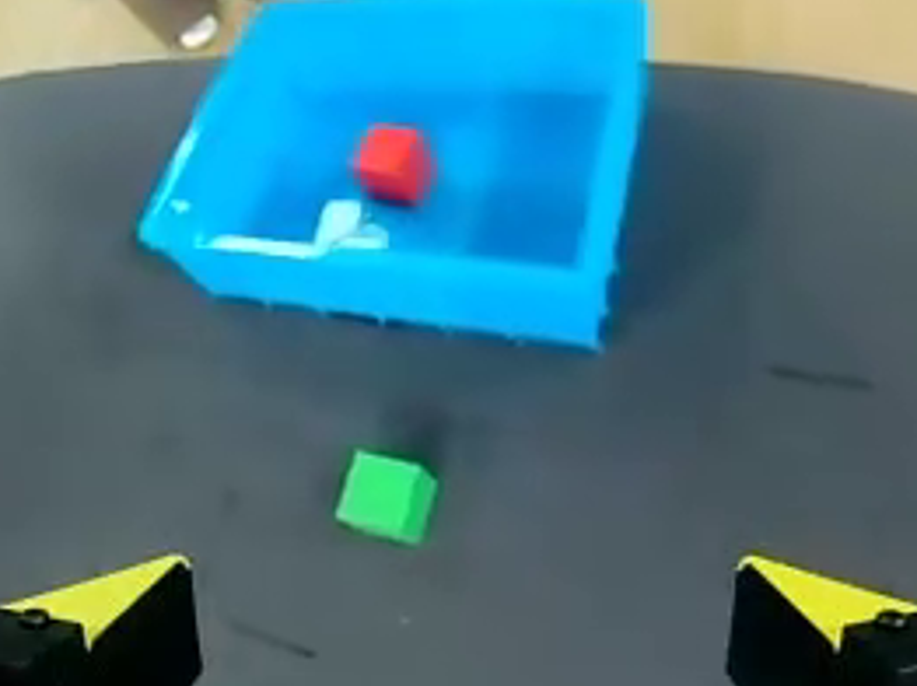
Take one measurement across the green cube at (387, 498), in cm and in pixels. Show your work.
Physical size ≈ 3.8 cm
Endpoints: (343, 487), (431, 509)
Size in pixels = √((431 − 343)² + (509 − 487)²) = 91 px
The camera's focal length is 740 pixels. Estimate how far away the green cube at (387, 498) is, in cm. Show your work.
Distance = focal length × physical size / size in pixels = 740 × 3.8 / 91 = 30.9 cm
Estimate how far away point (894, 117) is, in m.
0.36
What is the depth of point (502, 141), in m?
0.40
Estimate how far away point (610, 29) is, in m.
0.35
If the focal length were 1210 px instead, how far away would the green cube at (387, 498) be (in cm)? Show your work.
Distance = focal length × physical size / size in pixels = 1210 × 3.8 / 91 = 50.5 cm
